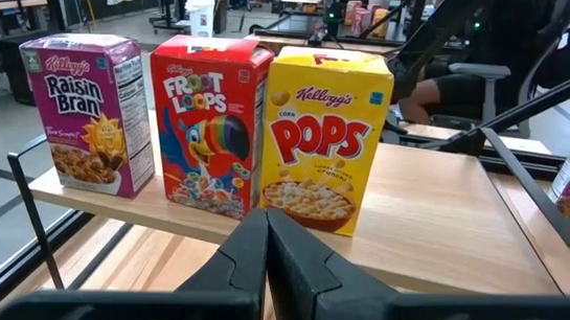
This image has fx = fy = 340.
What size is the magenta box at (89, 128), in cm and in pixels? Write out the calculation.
Actual size ≈ 12.1 cm
Edge pixels: (78, 35), (97, 190)
Size in the image = √((97 − 78)² + (190 − 35)²) = 156 px
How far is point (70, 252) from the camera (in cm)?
42.6
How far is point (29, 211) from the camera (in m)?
0.31
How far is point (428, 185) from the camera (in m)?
0.31
